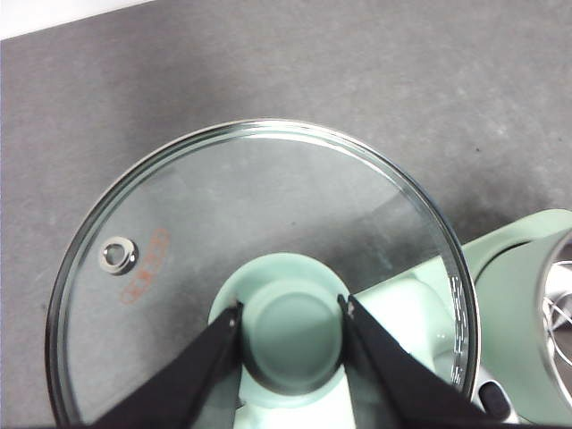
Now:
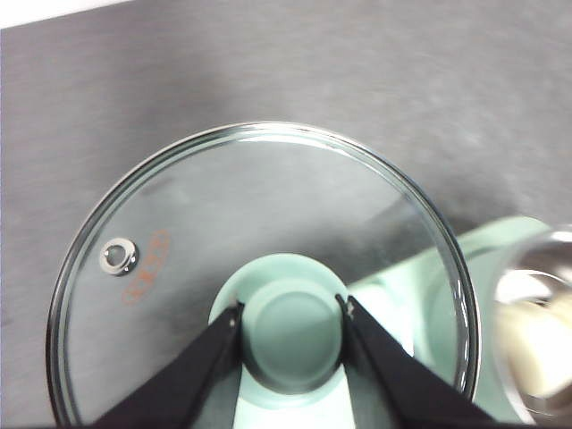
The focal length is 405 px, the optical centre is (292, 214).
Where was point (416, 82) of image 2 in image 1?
[441, 75]
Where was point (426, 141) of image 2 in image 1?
[453, 134]
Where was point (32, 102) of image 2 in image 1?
[58, 104]
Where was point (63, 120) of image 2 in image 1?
[89, 121]
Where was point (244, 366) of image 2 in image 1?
moved
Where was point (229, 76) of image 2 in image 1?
[252, 73]
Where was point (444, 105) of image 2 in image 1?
[470, 98]
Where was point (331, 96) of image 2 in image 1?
[355, 91]
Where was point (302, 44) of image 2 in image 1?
[324, 39]
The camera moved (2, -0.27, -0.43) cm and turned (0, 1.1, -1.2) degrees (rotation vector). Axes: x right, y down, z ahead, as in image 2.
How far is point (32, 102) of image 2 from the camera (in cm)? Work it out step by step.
In image 1: (58, 104)
Lens distortion: small
Without the rotation = (58, 104) rotated by (0, -1.1, 1.2) degrees = (50, 98)
Parallax in x = 50 - 32 = 18 px
Pixels from centre = 50 - 292 = -242 px
Depth = (focal length · move right - pixels from centre · move ahead) / parallax = (405 · 2 - (-242) · (-0.43)) / 18 = (810 - 104.06) / 18 = 705.94 / 18 = 39.2 cm
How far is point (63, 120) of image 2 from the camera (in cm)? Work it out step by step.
In image 1: (89, 121)
Lens distortion: small
Without the rotation = (89, 121) rotated by (0, -1.1, 1.2) degrees = (81, 116)
Parallax in x = 81 - 63 = 18 px
Pixels from centre = 81 - 292 = -211 px
Depth = (focal length · move right - pixels from centre · move ahead) / parallax = (405 · 2 - (-211) · (-0.43)) / 18 = (810 - 90.73) / 18 = 719.27 / 18 = 40.0 cm
